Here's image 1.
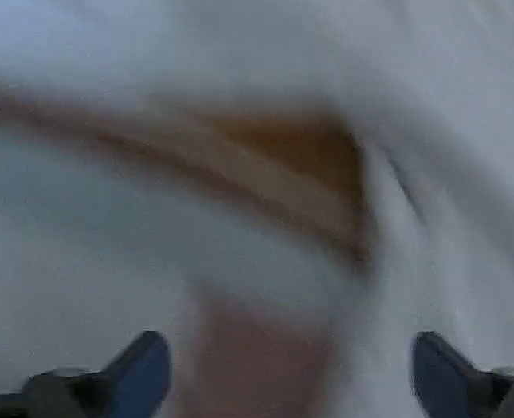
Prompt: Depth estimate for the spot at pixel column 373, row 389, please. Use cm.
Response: 20.7

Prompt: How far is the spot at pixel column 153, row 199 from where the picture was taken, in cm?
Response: 23.3

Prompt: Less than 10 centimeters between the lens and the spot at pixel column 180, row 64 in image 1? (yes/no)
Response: No.

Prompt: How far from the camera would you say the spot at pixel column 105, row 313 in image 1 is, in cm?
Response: 20.4

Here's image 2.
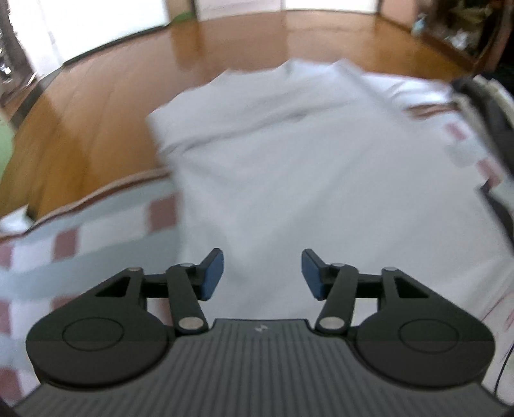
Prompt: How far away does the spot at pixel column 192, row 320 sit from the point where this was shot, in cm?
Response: 6.4

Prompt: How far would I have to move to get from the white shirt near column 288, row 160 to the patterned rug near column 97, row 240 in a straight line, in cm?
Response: 32.1

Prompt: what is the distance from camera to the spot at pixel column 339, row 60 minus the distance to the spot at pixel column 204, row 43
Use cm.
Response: -9.4

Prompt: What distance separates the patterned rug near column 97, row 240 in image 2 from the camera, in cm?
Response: 30.7

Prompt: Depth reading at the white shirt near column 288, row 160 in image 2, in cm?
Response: 35.6

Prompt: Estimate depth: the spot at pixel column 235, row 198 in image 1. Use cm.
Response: 24.3

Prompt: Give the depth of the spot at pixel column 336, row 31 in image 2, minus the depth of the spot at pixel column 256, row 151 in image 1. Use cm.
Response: 49.1

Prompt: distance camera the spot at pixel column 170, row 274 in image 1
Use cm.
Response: 21.9

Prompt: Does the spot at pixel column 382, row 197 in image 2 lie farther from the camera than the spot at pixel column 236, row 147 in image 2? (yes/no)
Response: No.

